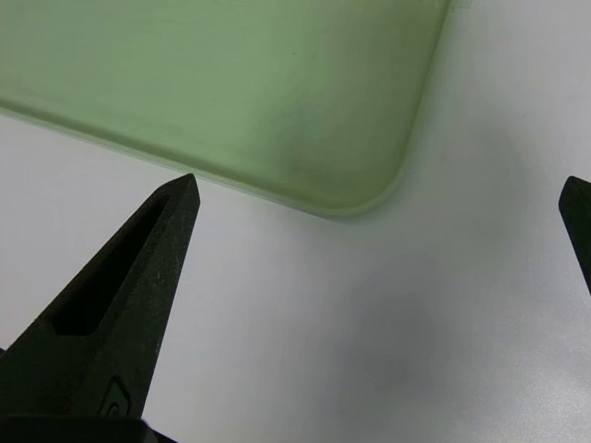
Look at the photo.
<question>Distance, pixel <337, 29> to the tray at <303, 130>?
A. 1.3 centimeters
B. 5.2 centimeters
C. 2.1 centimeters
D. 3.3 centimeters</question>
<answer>B.</answer>
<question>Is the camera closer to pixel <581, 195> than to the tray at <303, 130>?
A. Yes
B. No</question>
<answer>A.</answer>
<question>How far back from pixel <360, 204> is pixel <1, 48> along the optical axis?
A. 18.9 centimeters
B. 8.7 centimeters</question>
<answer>B.</answer>
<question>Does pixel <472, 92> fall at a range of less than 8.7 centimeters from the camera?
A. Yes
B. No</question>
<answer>B.</answer>
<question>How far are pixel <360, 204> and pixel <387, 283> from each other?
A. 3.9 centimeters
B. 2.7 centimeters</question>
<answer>A.</answer>
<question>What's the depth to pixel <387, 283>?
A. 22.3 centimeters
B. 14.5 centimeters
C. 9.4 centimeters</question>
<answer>A.</answer>
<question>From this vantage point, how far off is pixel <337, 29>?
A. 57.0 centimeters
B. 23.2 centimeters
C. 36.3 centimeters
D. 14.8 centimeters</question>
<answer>B.</answer>
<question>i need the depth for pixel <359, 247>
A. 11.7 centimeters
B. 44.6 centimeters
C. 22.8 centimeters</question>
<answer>C.</answer>
